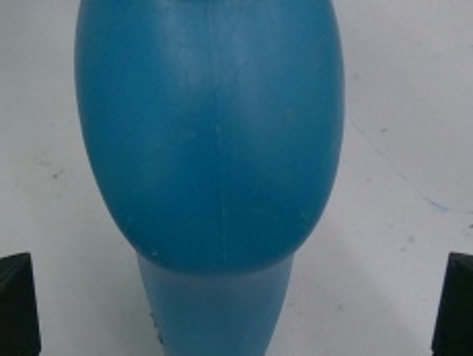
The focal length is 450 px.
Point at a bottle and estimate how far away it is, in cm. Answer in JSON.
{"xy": [212, 155], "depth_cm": 7.7}
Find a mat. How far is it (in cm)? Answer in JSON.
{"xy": [414, 132], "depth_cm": 26.3}
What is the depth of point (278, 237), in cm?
8.5
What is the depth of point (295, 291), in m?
0.224
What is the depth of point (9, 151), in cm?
28.2
